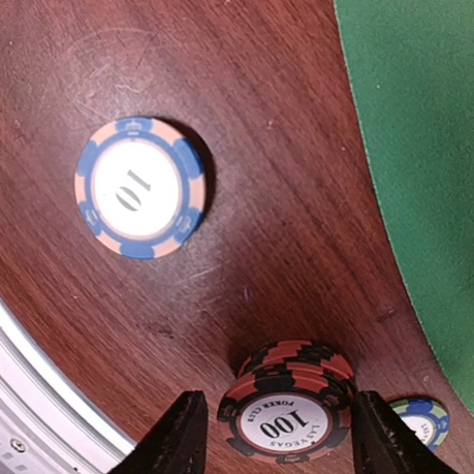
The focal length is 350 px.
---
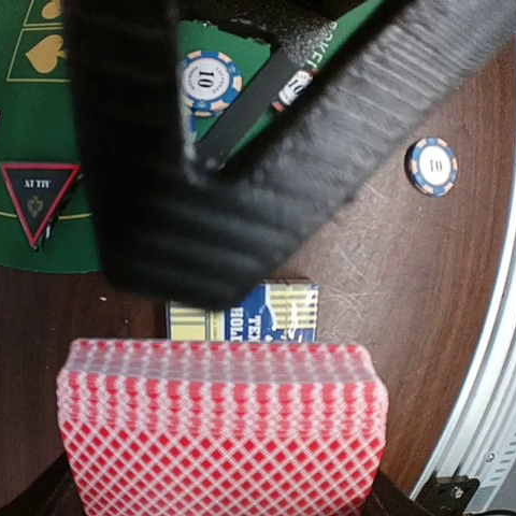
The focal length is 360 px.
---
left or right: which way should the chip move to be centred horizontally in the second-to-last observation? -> right
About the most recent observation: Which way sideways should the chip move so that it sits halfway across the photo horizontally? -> left
